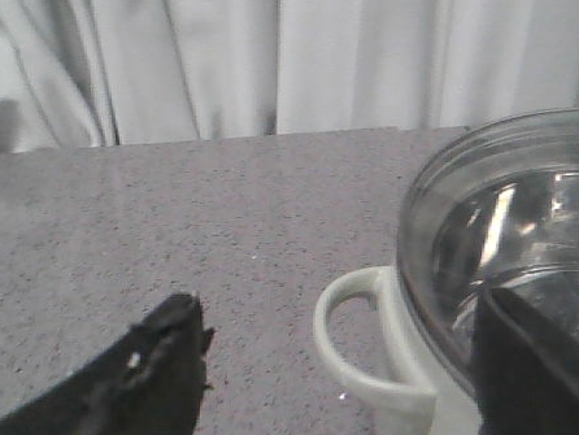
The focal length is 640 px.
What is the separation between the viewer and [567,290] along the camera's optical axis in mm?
373

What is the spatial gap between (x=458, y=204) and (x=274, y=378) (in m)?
0.164

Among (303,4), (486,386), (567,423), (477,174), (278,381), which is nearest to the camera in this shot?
(567,423)

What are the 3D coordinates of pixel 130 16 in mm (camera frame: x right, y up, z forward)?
(-141, 179, 576)

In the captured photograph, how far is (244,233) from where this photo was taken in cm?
53.3

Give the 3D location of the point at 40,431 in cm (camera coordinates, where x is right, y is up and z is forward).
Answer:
(-2.6, -2.2, 7.1)

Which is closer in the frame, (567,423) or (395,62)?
(567,423)

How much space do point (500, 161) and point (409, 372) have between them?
153mm

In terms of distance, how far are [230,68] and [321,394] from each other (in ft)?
1.163

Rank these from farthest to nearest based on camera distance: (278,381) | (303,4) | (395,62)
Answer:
(395,62)
(303,4)
(278,381)

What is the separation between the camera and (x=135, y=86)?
62.0cm

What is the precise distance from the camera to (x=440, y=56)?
642 mm

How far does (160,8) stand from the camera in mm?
593

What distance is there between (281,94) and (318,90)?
0.038 m

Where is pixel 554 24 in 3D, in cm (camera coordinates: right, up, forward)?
(25.8, 18.8, 59.9)

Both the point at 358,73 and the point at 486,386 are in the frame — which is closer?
the point at 486,386

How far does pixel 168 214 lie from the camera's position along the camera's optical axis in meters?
0.559

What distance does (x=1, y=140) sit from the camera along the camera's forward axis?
0.647 m

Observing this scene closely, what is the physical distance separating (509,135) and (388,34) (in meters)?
0.286

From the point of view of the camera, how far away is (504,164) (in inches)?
13.66

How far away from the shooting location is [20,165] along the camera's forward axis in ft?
2.079

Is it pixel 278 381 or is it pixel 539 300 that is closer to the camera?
pixel 539 300

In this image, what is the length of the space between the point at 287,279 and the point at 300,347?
0.069 metres
